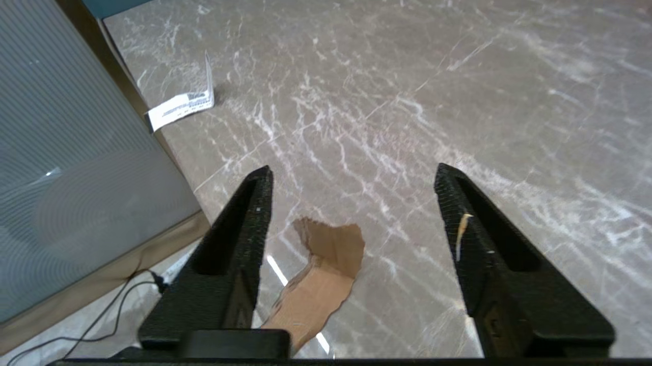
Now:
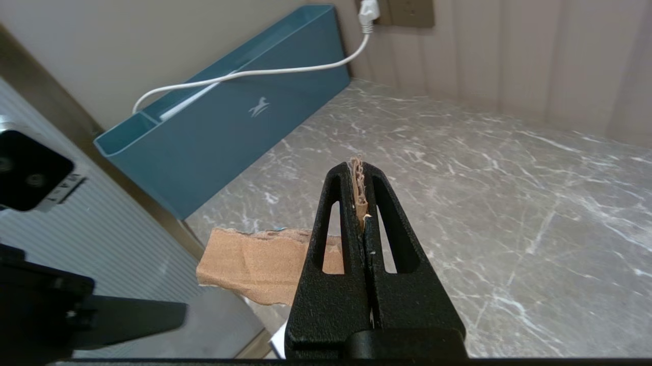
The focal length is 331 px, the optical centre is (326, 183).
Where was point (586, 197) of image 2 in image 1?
[530, 38]
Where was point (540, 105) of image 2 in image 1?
out of view
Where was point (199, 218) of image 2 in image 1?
[118, 18]
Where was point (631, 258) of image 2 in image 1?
[552, 86]
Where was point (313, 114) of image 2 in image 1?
out of view
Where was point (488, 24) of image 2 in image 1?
out of view
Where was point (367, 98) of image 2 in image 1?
out of view
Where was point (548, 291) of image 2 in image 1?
[455, 101]
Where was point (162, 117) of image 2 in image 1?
out of view
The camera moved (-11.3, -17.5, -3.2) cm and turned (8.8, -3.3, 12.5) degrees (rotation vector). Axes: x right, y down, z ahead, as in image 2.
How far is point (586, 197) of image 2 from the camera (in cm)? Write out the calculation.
In image 1: (530, 38)
Lens distortion: small
Without the rotation = (530, 38) rotated by (-8.8, 3.3, -12.5) degrees = (513, 51)
Shift in y = 51 - 197 = -146 px
Pixels from centre = 51 - 183 = -132 px
Depth = (focal length * move down - pixels from centre * move ahead) / shift = (331 * (-17.5) - (-132) * (-3.2)) / (-146) = (-5792.5 - 422.4) / (-146) = -6214.9 / (-146) = 42.6 cm
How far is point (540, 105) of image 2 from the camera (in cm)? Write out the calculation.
In image 1: out of view, so can't triangulate
Depth: about 51.7 cm
